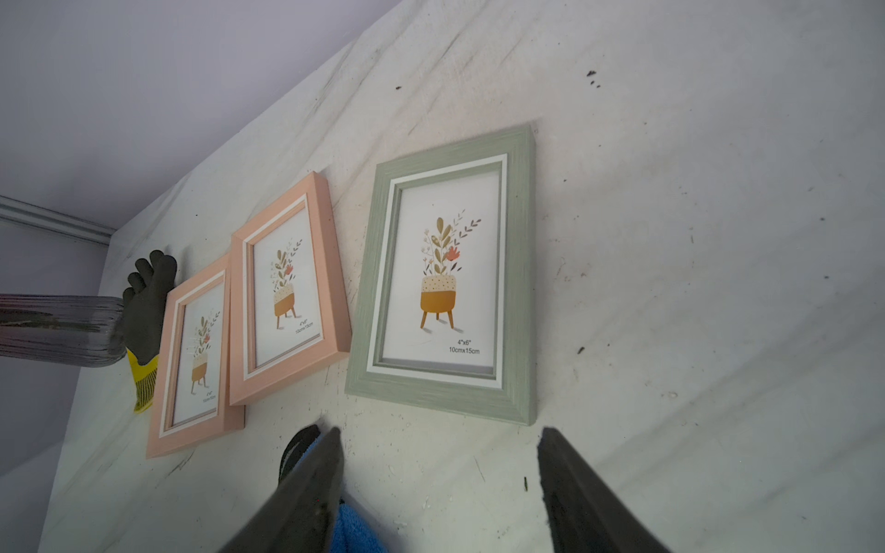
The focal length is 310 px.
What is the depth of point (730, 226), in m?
0.177
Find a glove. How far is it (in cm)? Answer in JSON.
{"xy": [152, 283], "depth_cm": 45.0}
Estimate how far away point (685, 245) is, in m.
0.185
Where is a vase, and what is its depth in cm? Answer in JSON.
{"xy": [438, 286], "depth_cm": 25.6}
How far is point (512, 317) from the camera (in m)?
0.215
